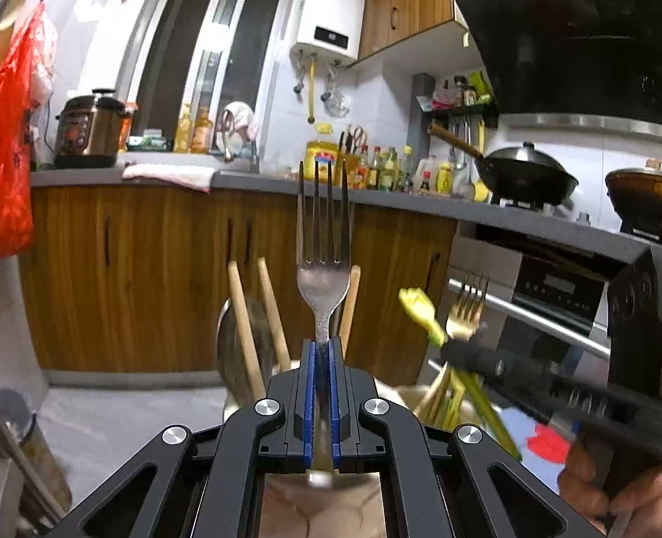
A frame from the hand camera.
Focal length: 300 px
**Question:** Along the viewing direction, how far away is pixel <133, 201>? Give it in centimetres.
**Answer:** about 74.3 cm

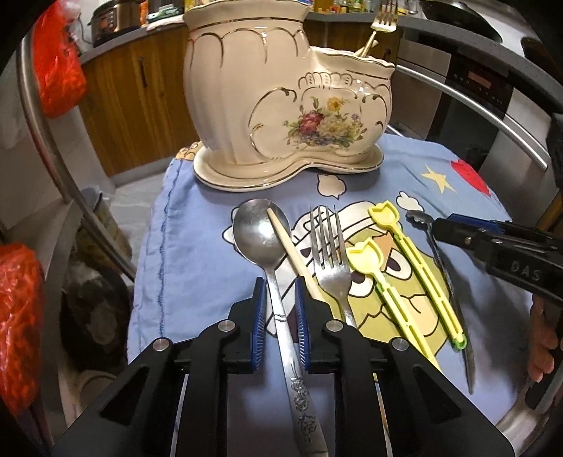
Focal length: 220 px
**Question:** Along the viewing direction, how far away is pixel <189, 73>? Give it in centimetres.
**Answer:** about 9.9 cm

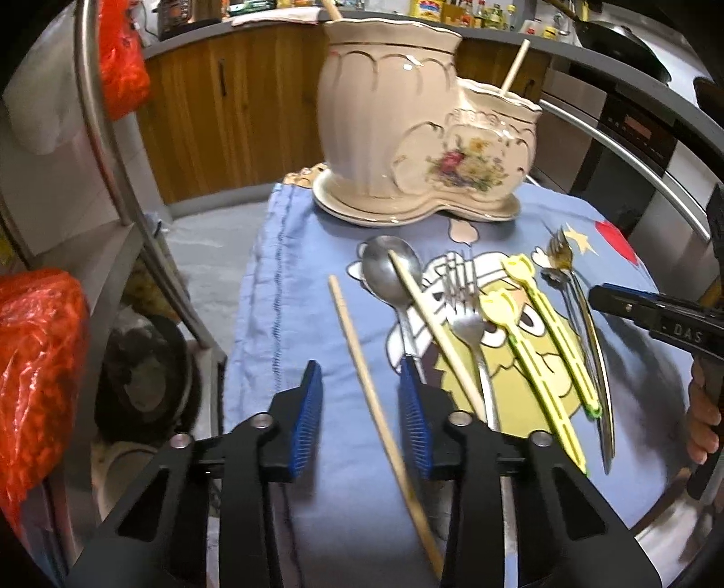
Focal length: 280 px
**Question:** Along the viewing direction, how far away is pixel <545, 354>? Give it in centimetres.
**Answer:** about 15.0 cm

